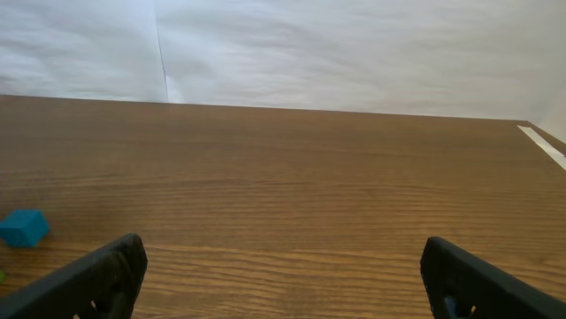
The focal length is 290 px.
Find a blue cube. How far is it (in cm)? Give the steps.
Location: (25, 227)
Opposite edges: (24, 209), (24, 246)
Size in the image = 246 - 209 = 37 px
True size ≈ 3.8 cm
Distance = focal length * true size / size in the image = 290 * 3.8 / 37 = 29.8 cm
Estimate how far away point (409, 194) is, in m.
0.409
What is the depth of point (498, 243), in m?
0.339
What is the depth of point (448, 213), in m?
0.380
